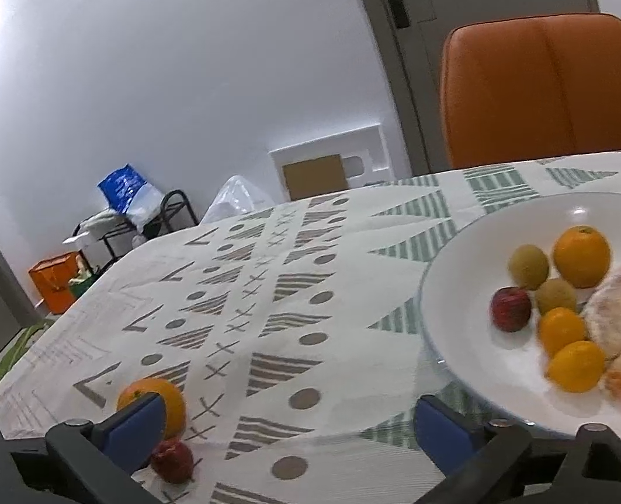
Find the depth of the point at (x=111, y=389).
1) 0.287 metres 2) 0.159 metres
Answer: 1) 0.287 metres
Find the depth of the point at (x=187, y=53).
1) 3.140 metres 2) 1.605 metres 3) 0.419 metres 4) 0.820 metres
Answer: 2) 1.605 metres
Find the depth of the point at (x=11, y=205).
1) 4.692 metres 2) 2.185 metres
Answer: 2) 2.185 metres
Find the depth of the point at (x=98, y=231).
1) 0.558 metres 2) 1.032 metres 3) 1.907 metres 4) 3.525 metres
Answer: 3) 1.907 metres
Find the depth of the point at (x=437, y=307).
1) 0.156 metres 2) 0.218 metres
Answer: 2) 0.218 metres
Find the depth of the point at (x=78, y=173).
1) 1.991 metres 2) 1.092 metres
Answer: 1) 1.991 metres
